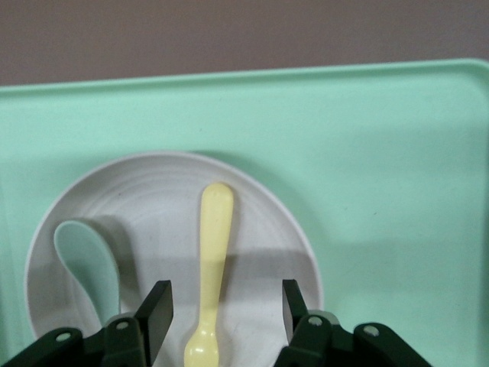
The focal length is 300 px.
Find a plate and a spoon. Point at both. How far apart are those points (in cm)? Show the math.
Plate: at (260, 229), depth ≈ 20.4 cm
Spoon: at (89, 264), depth ≈ 20.1 cm
Gap across the image ≈ 12.0 cm
Depth gap = 20.4 − 20.1 = 0.3 cm
Distance = √(gap across the image² + depth gap²) = √(12.0² + 0.3²) = 12.0 cm
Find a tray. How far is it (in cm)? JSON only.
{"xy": [382, 154], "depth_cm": 19.5}
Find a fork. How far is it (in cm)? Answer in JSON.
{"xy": [215, 245], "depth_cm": 20.1}
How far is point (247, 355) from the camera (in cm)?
21.4
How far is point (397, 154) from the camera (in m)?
0.194
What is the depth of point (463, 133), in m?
0.189
